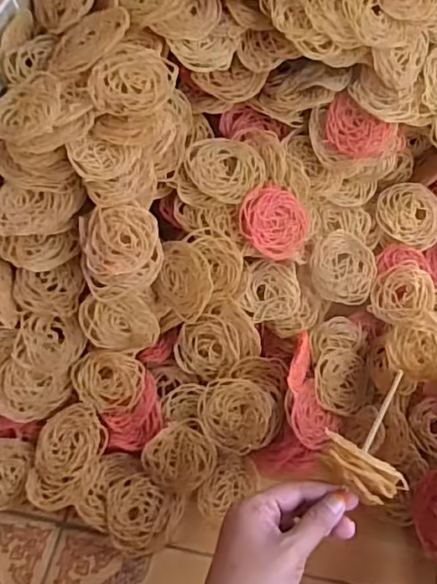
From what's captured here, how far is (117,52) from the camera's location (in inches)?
17.08

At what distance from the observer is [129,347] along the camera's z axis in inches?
19.84

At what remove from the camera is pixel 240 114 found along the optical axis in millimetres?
504

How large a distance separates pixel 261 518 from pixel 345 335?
0.195m

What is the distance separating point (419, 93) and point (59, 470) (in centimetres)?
44.9

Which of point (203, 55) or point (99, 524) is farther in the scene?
point (99, 524)

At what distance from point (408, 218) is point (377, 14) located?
0.599ft

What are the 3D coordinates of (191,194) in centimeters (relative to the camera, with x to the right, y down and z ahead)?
(-2.1, -8.4, 48.3)

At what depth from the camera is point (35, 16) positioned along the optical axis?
487 millimetres

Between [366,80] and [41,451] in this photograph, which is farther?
[41,451]

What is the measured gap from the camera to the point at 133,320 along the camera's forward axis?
0.484 metres

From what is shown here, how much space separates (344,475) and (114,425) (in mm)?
217

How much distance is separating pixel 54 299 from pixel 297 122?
259 millimetres

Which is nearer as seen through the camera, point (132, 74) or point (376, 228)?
point (132, 74)

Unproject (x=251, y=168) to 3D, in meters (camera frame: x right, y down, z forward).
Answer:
(0.030, -0.108, 0.481)

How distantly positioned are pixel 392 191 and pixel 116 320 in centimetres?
27.9

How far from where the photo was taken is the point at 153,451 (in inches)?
19.94

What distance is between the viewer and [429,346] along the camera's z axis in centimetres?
44.4

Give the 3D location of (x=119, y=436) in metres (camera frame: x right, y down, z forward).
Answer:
(-0.082, 0.124, 0.517)

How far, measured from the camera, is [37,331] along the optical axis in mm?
506

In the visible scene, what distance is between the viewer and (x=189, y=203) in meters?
0.485
